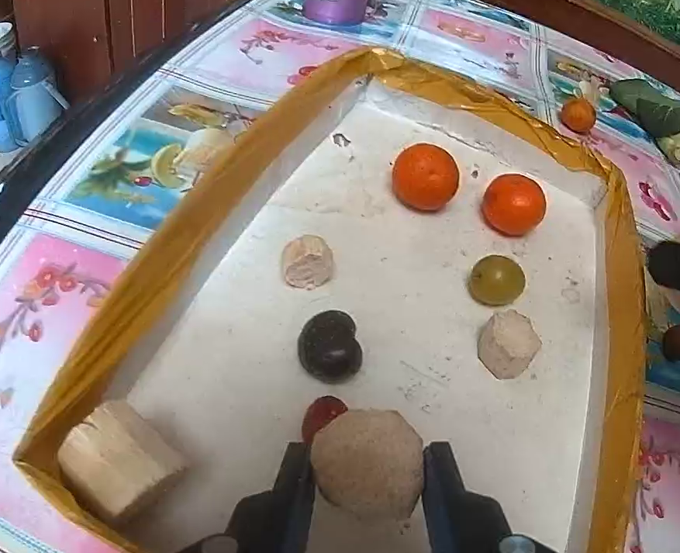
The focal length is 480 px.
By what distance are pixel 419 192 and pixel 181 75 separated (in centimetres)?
19.6

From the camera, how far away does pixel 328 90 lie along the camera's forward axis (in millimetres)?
251

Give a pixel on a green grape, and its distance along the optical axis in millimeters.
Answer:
[498,279], 209 millimeters

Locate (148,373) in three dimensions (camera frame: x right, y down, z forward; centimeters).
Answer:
(-7.4, 3.5, 16.9)

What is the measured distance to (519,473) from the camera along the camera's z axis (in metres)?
0.168

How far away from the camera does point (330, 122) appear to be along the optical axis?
0.899ft

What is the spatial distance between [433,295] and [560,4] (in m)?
1.201

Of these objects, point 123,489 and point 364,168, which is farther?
point 364,168

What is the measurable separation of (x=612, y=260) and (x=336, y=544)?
20.5 centimetres

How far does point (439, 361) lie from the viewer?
196 millimetres

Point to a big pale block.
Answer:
[119,471]

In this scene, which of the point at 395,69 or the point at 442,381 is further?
the point at 395,69

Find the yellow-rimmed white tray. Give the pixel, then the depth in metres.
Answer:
(626, 295), 0.203 metres

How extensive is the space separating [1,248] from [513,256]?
26.9cm

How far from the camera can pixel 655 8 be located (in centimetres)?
97.5

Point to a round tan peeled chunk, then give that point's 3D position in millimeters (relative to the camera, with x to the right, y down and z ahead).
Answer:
[370,482], at (7, 49, 105)

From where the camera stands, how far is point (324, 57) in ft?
1.210

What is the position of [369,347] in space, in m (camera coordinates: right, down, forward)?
(0.012, 0.029, 0.195)

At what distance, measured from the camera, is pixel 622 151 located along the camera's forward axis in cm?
37.3

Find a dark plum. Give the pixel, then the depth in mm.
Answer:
(329, 345), 171 mm

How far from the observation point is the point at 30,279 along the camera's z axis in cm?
18.9

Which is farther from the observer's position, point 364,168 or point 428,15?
point 428,15
